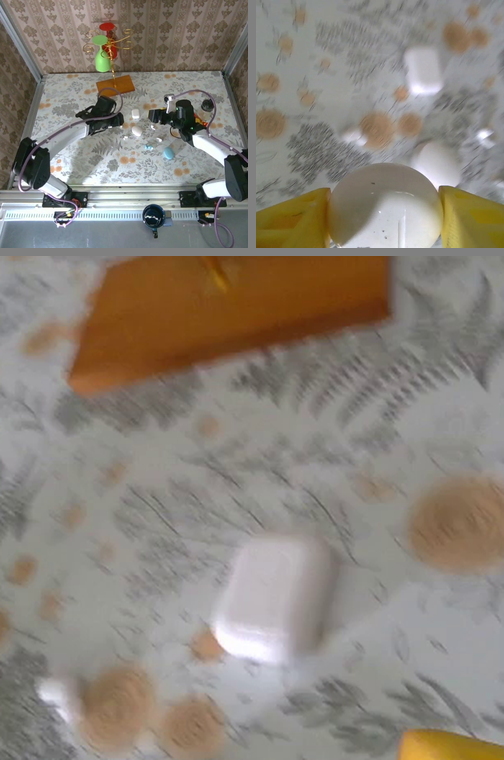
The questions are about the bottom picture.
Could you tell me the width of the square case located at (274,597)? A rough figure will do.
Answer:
approximately 0.05m
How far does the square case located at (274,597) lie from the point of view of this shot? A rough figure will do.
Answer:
approximately 0.26m
